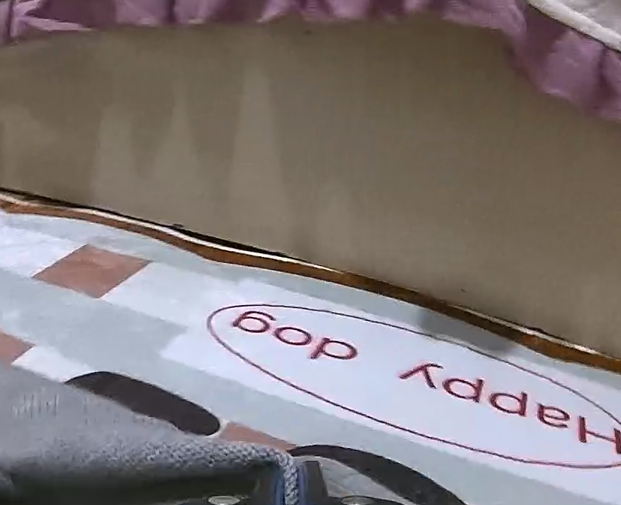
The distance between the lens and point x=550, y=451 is 25.6 centimetres.
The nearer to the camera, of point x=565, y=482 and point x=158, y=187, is point x=565, y=482.
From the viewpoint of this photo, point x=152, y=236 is 44.9 centimetres away.
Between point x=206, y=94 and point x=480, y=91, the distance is 20.6 centimetres.
